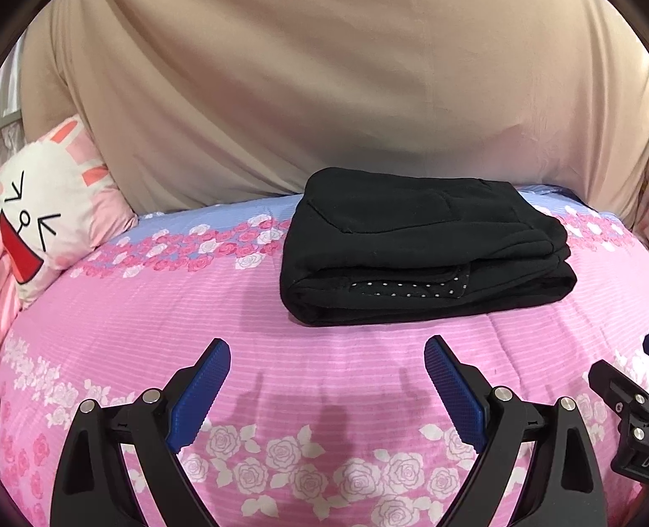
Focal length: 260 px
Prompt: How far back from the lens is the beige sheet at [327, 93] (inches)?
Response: 10.6

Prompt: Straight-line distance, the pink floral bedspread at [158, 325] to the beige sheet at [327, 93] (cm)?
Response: 32.7

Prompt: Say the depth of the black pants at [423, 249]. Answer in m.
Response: 0.204

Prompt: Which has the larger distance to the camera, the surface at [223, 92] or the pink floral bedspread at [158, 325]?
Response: surface at [223, 92]

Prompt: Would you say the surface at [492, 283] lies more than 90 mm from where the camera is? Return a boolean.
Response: True

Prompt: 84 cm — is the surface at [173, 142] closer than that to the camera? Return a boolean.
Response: True

